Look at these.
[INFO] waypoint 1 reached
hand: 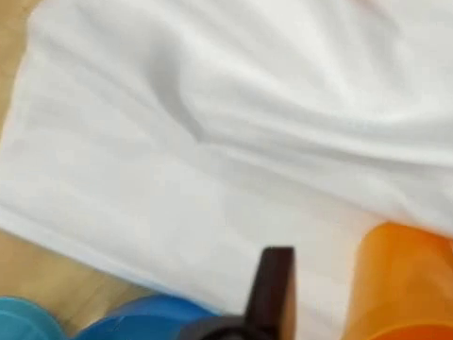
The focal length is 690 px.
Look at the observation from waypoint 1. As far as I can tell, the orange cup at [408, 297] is 31.5cm from the camera.
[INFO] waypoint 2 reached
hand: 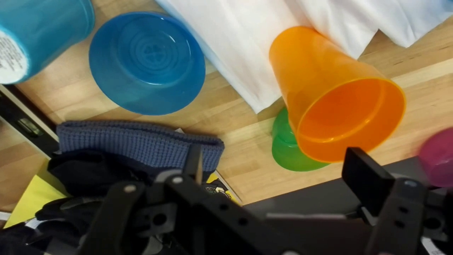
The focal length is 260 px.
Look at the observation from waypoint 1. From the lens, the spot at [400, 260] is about 36.2cm away.
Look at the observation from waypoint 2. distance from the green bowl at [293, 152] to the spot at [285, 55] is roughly 19.1cm
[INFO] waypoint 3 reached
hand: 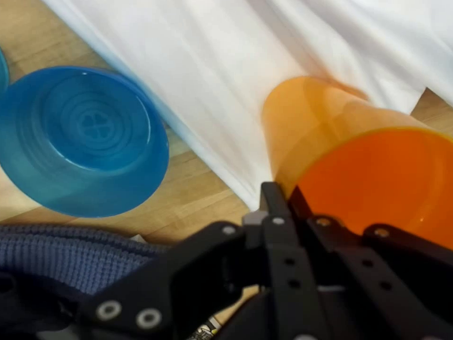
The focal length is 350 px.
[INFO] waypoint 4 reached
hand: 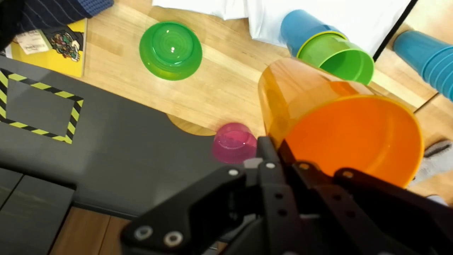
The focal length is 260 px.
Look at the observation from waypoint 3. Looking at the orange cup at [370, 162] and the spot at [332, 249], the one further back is the orange cup at [370, 162].
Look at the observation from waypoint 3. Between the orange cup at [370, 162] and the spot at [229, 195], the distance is 14.4cm.
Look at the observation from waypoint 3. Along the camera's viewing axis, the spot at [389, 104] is 27.0cm out.
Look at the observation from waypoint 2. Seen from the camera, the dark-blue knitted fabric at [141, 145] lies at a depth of 35.1cm.
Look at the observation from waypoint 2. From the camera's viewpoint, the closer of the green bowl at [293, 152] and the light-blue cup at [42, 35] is the light-blue cup.
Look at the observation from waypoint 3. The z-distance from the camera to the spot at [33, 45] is 24.2cm.
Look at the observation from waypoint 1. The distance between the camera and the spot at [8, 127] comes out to 44.6cm.
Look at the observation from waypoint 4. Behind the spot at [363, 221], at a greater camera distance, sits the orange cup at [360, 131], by 12.6cm.
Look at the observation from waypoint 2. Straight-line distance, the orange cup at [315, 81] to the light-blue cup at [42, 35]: 21.4cm.
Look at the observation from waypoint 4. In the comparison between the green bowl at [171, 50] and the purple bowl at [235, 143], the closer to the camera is the green bowl.
